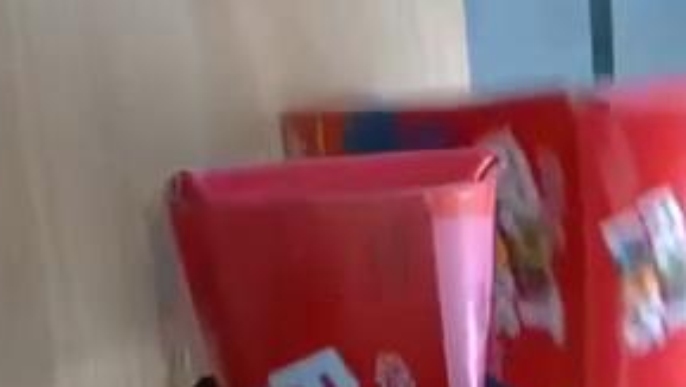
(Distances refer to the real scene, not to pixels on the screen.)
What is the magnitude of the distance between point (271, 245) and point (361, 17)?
0.191 m

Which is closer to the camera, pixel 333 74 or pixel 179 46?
pixel 179 46

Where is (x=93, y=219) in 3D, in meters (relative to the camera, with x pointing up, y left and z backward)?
(-0.008, 0.072, -0.218)

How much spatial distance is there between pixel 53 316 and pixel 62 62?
0.234 feet

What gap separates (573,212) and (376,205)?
0.263ft

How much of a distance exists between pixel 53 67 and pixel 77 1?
20 mm

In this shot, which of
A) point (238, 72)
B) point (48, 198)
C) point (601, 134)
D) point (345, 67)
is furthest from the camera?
point (345, 67)

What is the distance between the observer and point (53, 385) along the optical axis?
21.2cm

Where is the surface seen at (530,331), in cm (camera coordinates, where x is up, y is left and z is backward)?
(-3.0, -4.0, -16.9)

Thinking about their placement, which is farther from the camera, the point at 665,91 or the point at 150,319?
the point at 150,319

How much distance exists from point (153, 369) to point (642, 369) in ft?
0.459

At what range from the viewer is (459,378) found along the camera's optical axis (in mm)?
88

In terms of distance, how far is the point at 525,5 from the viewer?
5.701ft

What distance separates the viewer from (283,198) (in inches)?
3.41

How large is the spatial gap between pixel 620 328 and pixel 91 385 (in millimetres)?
147

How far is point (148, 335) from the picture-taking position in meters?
0.227

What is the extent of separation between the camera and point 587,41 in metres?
1.853

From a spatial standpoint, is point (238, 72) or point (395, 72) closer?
point (238, 72)

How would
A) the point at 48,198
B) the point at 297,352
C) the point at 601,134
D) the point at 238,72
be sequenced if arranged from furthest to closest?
the point at 238,72 > the point at 48,198 > the point at 601,134 > the point at 297,352

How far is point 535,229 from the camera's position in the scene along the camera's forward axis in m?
0.165

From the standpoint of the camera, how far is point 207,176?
9.1 cm

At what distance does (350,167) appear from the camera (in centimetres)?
9.3

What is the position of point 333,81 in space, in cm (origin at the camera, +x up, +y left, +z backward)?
(3.6, 0.4, -26.0)
